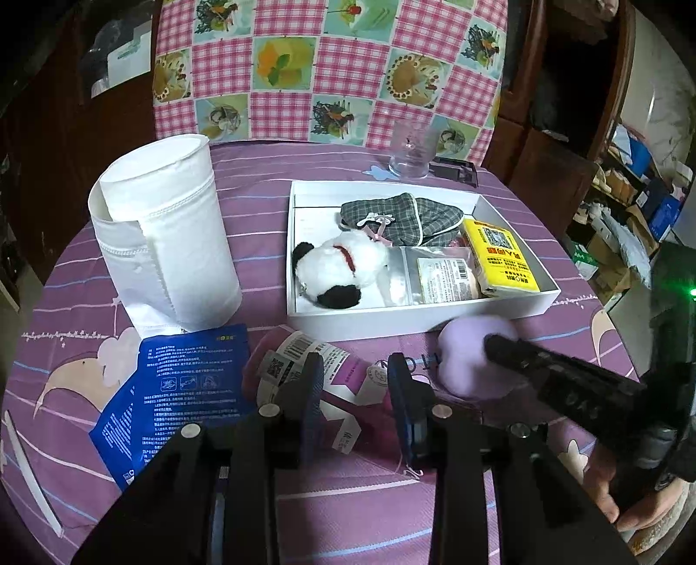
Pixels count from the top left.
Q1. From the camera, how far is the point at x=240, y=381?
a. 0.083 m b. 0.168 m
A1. b

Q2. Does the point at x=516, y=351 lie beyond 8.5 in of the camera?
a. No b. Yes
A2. a

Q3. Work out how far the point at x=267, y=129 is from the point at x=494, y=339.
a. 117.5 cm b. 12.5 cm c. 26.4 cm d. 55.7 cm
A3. d

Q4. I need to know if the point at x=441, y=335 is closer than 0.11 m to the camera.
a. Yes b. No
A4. b

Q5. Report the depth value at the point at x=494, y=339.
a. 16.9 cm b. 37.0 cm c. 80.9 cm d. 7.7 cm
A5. a

